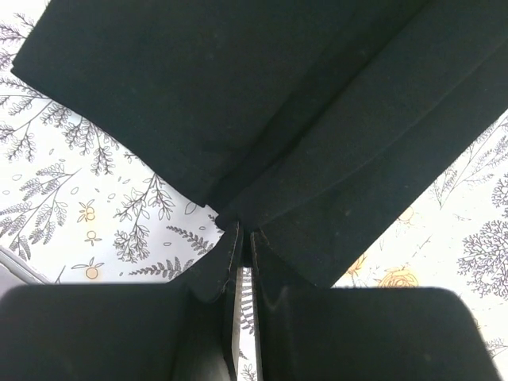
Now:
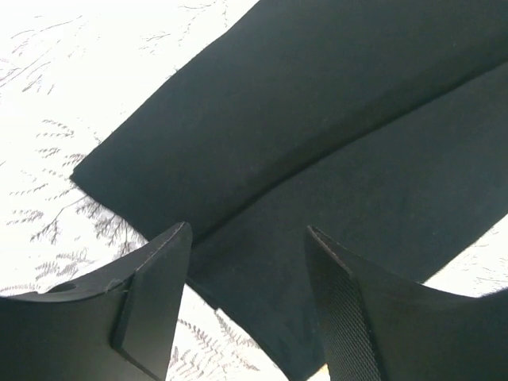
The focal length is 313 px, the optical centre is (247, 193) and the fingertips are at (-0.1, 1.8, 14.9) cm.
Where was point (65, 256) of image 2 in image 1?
[45, 173]
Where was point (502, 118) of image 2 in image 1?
out of view
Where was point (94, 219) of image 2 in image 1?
[62, 128]
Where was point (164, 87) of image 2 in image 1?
out of view
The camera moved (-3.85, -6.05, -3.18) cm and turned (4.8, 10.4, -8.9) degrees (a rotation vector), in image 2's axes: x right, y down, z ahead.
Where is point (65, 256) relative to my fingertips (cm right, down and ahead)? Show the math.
In image 1: (45, 173)
Lens distortion: small
With the camera's turn undone = (45, 173) rotated by (-4.8, -10.4, 8.9) degrees = (-41, 158)
Parallax in x = -41 - 65 = -106 px
Pixels from centre = -41 - 247 = -288 px
Depth = (focal length * move right - pixels from centre * move ahead) / parallax = (313 * (-3.85) - (-288) * (-3.18)) / (-106) = (-1205.05 - 915.84) / (-106) = -2120.89 / (-106) = 20.0 cm
Right of the camera ~ -11.8 cm
Down from the camera ~ 4.1 cm
From the fingertips = (right, down, depth) - fingertips = (-11.8, 4.1, 20.0) - (-0.1, 1.8, 14.9) = (-11.7, 2.3, 5.1) cm
If I closed now, would that point be between the fingertips? no
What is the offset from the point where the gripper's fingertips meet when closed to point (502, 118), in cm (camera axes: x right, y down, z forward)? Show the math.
In image 1: out of view, so can't triangulate
Depth by eye ~ 22.1 cm
Right of the camera ~ 18.3 cm
Down from the camera ~ -5.4 cm
From the fingertips = (right, down, depth) - fingertips = (18.3, -5.4, 22.1) - (-0.1, 1.8, 14.9) = (18.4, -7.2, 7.2) cm
If I closed now, would that point be between the fingertips? no
